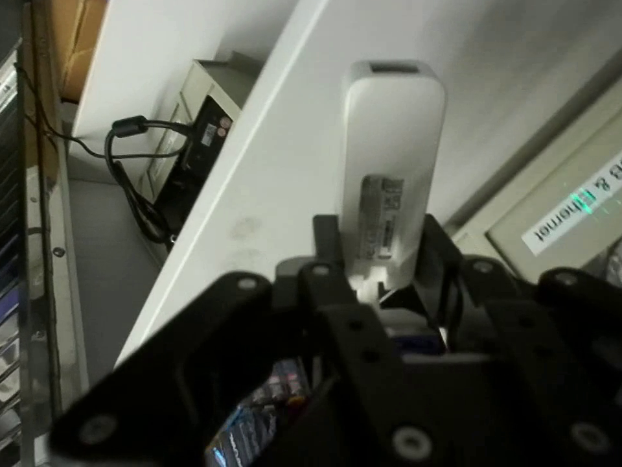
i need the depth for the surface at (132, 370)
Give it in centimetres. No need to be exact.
It's 9 cm away.
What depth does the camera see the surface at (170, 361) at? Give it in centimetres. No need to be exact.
Approximately 9 cm.
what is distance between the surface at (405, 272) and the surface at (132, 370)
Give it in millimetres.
97 mm
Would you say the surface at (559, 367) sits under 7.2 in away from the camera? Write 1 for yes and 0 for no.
1
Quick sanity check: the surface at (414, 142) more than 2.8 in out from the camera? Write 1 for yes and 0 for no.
1
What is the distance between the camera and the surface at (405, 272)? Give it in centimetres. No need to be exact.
Maybe 16 cm.
